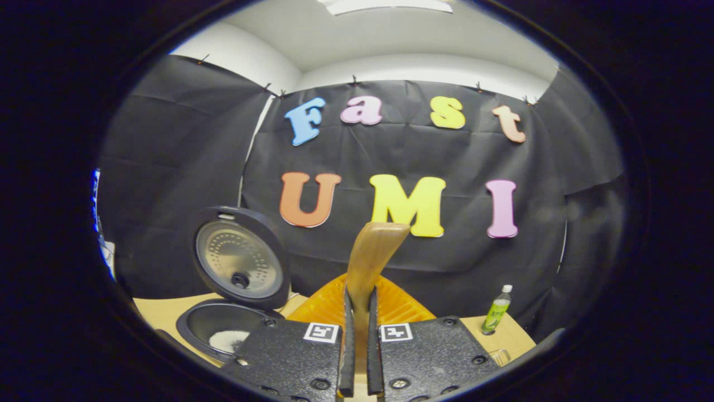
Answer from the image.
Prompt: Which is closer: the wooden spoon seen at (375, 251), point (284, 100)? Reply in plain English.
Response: The wooden spoon seen at (375, 251), by the look of it.

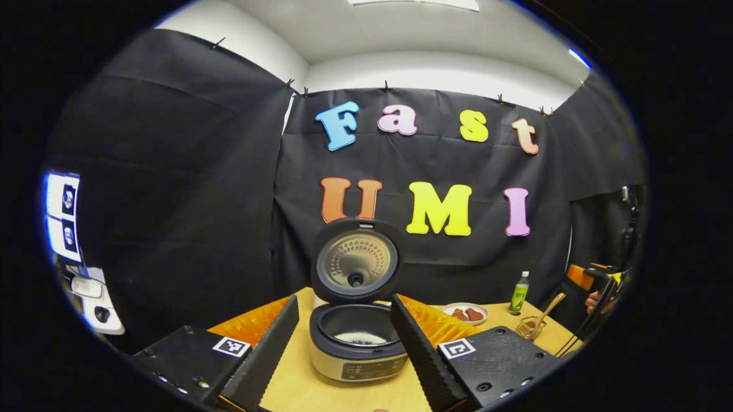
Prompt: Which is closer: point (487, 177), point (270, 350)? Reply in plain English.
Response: Point (270, 350), by the look of it.

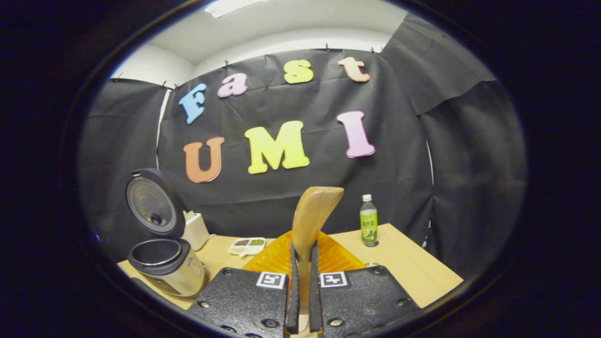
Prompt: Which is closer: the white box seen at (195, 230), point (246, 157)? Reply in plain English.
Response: The white box seen at (195, 230), by the look of it.

